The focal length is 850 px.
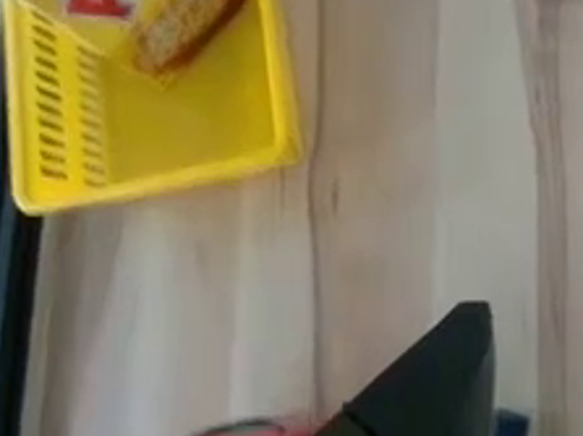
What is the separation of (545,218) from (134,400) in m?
0.194

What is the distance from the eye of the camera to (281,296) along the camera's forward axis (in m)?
0.378

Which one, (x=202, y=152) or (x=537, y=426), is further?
(x=202, y=152)

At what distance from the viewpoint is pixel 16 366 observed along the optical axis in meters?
0.408

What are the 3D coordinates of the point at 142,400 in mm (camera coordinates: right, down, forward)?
(-61, 79, 391)

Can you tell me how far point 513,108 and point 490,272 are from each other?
0.072m

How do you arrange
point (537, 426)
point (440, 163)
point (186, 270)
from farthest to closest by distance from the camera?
point (186, 270) → point (440, 163) → point (537, 426)

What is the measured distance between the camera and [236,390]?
0.378 meters

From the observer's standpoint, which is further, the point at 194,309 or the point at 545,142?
the point at 194,309

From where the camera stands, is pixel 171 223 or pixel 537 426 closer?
pixel 537 426

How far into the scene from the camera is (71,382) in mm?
405

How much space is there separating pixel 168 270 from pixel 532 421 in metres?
0.173

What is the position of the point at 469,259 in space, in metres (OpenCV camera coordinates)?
(0.075, 0.018, 0.352)

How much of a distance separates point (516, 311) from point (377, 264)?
0.206 ft

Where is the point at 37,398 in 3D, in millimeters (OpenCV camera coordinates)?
(-108, 79, 408)

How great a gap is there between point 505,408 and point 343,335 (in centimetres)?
7.5

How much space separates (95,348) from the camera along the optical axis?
15.89 inches

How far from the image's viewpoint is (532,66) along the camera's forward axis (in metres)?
0.357

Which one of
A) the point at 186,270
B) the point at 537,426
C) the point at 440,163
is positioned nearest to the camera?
the point at 537,426

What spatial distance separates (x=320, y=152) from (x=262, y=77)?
45 millimetres

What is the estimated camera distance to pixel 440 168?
363 mm

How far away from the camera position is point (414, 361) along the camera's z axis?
0.287 feet

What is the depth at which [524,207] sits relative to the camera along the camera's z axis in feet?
1.140
